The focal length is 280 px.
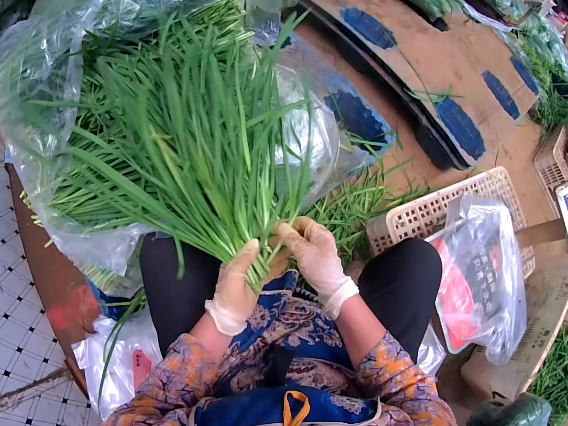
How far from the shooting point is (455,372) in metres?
0.787

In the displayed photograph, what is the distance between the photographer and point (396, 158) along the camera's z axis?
93.4cm

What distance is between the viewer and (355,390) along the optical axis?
35.4 cm

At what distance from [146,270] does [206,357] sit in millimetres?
176

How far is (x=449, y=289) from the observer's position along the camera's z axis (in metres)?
0.554

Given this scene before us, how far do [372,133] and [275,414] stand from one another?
80.5cm

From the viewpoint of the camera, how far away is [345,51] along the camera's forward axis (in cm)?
93.9

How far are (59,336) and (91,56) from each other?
2.963 feet

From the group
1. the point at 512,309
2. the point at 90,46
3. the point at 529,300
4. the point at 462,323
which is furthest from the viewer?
the point at 529,300

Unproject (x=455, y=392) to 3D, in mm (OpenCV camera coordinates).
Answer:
(660, 650, 759)

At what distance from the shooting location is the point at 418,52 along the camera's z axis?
0.826m

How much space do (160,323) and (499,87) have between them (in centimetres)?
143.1

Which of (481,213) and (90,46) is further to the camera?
(481,213)

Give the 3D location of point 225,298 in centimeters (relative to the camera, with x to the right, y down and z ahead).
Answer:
(-7.7, 11.3, 35.8)

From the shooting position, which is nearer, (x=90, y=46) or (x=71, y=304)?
(x=90, y=46)

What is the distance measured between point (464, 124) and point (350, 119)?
419 mm

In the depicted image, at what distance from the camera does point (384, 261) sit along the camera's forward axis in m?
0.482

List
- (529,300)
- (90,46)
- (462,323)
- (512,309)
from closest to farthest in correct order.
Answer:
(90,46) → (512,309) → (462,323) → (529,300)

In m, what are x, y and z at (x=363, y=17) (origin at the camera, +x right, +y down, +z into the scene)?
(0.311, -0.745, 0.858)

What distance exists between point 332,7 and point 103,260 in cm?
103.9

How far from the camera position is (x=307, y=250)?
36.1cm

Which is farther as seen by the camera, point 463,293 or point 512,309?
point 463,293

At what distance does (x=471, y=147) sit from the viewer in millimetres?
816
